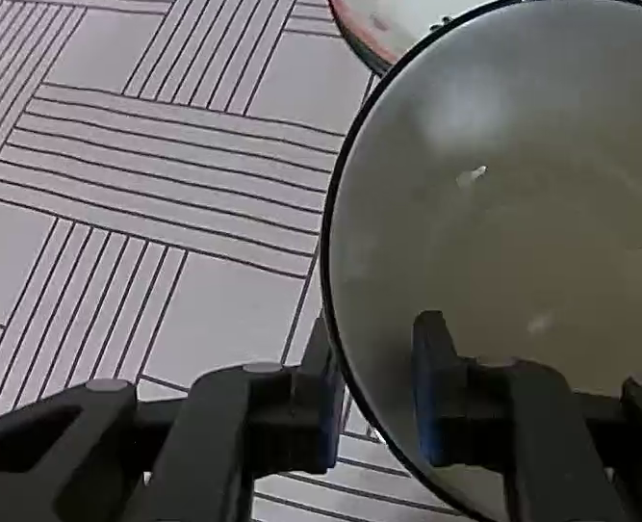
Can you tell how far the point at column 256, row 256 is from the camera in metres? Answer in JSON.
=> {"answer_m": 0.321}
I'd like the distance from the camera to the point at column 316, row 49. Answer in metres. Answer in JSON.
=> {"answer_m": 0.383}
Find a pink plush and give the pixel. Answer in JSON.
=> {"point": null}
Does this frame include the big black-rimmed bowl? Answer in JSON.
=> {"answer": true}
